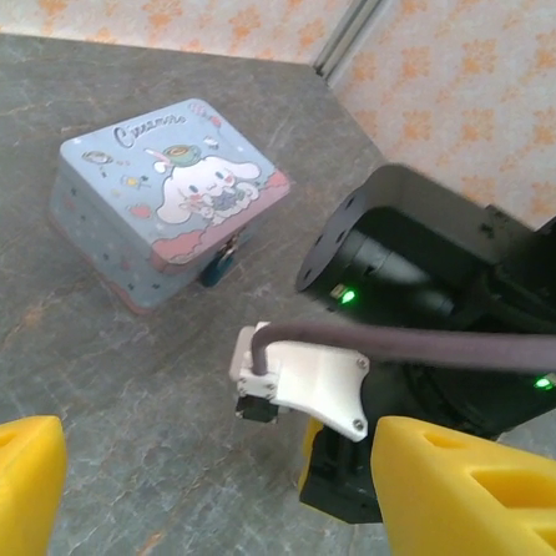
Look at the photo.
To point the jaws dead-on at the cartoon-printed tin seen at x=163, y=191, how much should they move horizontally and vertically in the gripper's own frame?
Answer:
Left by 0.042 meters and down by 0.044 meters
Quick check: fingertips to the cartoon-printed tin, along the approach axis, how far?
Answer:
0.286 meters
